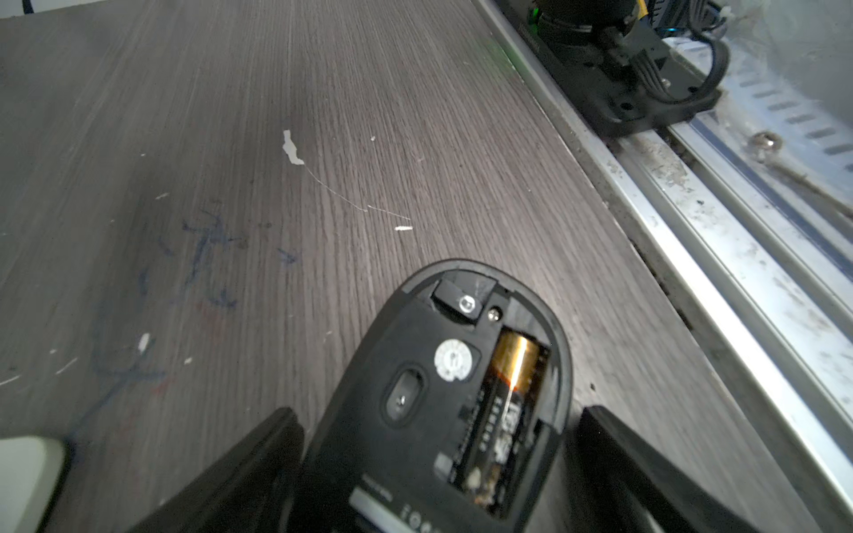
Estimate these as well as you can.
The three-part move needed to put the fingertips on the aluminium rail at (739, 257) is 126 mm right, 31 mm up and 48 mm forward.
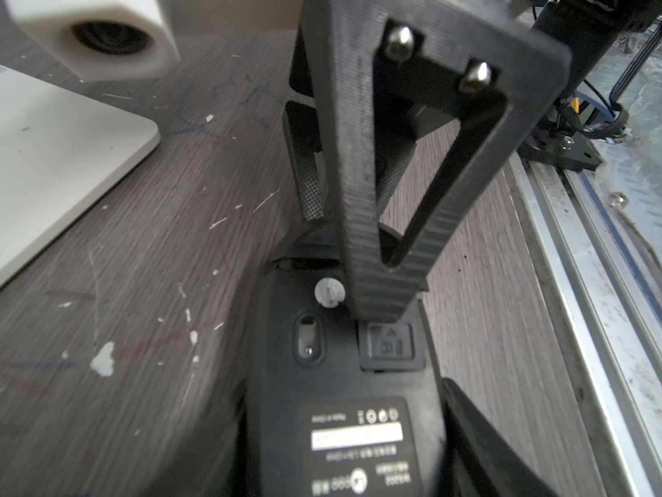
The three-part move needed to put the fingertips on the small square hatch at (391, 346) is 14 mm right, 26 mm up and 4 mm back.
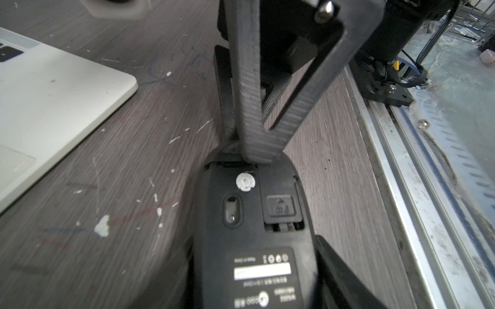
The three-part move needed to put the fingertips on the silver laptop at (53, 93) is 148 mm left, 64 mm up and 70 mm forward.
